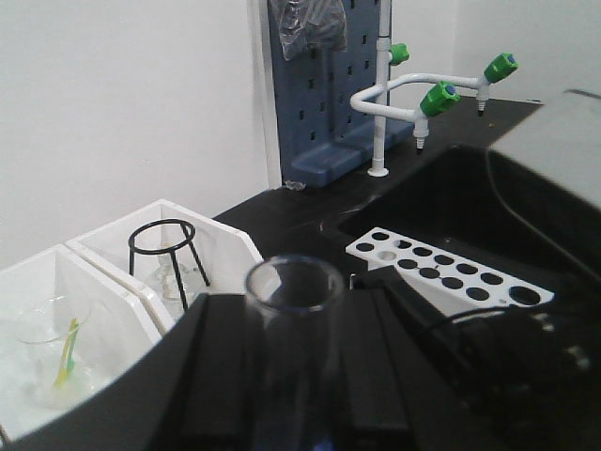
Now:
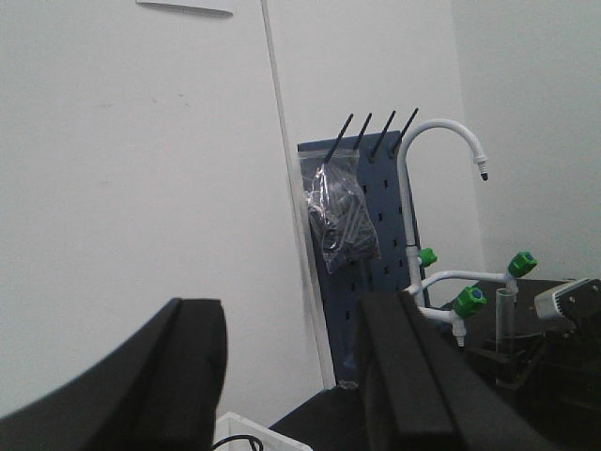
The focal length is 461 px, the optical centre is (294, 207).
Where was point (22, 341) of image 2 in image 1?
out of view
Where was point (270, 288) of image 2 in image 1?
[215, 72]
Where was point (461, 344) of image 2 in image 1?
[420, 146]
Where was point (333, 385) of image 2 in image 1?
[279, 185]
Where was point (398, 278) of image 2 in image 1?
[361, 81]
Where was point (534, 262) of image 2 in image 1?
[515, 66]
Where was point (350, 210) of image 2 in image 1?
out of view
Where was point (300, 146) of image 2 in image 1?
out of view
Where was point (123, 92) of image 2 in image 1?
out of view
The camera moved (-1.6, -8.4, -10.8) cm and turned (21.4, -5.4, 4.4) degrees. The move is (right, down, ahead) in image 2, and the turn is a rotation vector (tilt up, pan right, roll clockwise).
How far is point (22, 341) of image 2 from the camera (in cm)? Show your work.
Same point in image 1: out of view, so can't triangulate
Depth by eye ≈ 63.8 cm
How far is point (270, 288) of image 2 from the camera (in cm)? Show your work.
Same point in image 1: (215, 72)
Lens distortion: small
Corrected for the turn = (215, 72) rotated by (-21.4, 5.4, -4.4) degrees = (258, 253)
Disparity in y = 253 − 288 = -35 px
Pixels from centre = 253 − 207 = 46 px
Depth = (focal length × move down − pixels from centre × move ahead) ÷ disparity = (461 × (-8.4) − 46 × (-10.8)) ÷ (-35) = (-3872.4 − (-496.8)) ÷ (-35) = -3375.6 ÷ (-35) = 96.4 cm
